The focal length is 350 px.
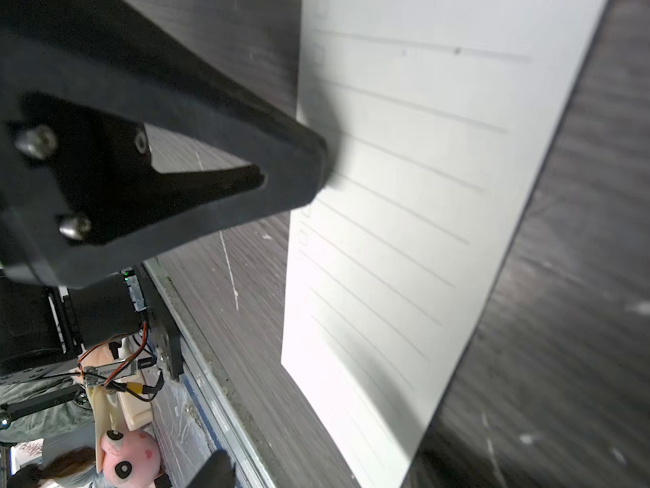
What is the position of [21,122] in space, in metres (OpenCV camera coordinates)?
(-0.059, -0.022, 0.071)

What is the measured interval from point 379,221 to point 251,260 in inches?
3.28

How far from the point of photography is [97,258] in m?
0.091

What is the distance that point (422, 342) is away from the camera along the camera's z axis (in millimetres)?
80

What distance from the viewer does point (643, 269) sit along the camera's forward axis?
0.147ft

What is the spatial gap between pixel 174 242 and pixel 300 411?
0.297 feet

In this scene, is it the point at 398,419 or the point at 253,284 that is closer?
the point at 398,419

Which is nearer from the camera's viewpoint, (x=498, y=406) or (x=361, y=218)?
(x=498, y=406)

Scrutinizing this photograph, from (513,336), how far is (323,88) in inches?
2.71

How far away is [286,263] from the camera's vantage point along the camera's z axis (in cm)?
12.6

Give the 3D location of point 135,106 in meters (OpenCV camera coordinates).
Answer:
(-0.038, -0.025, 0.073)

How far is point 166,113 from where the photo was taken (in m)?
0.075

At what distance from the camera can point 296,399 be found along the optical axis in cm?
14.6

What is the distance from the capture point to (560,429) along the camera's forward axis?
5.7cm

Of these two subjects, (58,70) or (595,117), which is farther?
(58,70)

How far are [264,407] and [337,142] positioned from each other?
0.482 feet

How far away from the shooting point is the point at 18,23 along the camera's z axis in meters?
0.063

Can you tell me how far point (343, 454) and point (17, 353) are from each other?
308mm

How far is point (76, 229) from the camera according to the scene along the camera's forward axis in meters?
0.086

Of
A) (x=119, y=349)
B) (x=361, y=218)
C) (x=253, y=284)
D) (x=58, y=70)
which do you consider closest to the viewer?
(x=58, y=70)

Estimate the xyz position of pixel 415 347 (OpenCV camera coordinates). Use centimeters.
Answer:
(2.2, 2.4, 8.2)

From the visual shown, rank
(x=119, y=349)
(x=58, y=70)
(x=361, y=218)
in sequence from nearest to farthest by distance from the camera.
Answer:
(x=58, y=70)
(x=361, y=218)
(x=119, y=349)

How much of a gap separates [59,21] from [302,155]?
0.160ft
